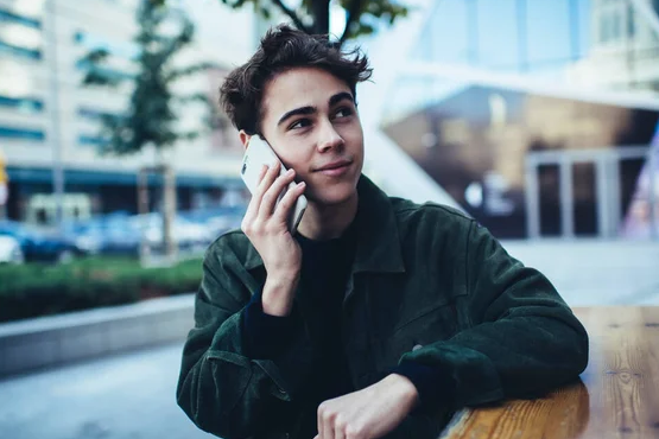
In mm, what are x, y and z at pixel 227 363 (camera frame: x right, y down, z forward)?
(-263, 371, 1524)

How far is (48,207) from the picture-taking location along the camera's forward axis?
1594 inches

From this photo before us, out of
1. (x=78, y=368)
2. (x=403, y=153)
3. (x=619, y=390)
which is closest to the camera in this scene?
(x=619, y=390)

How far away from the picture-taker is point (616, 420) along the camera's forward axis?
108 centimetres

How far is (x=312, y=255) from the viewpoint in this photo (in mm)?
1874

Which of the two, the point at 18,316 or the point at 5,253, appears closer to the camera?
the point at 18,316

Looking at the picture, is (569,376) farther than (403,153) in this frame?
No

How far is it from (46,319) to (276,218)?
5324 millimetres

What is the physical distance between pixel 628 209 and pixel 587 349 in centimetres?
1916

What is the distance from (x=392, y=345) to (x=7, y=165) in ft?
132

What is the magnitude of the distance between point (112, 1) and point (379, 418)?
48.7 meters

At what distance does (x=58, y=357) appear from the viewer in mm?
5794

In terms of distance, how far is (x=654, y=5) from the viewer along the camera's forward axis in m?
18.1

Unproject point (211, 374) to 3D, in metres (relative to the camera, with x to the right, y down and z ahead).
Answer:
(-0.31, 0.40, 1.54)

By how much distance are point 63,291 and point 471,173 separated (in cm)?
1622

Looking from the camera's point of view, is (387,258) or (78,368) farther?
(78,368)

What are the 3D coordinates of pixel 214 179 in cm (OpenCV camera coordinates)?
(-1018, -352, 5244)

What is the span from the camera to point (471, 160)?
2058 cm

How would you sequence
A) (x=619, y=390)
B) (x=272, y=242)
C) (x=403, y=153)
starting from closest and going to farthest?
(x=619, y=390) → (x=272, y=242) → (x=403, y=153)

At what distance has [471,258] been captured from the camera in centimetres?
175

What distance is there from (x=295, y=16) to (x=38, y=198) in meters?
41.4

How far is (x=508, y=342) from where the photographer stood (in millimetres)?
1327

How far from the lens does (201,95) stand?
14611 mm
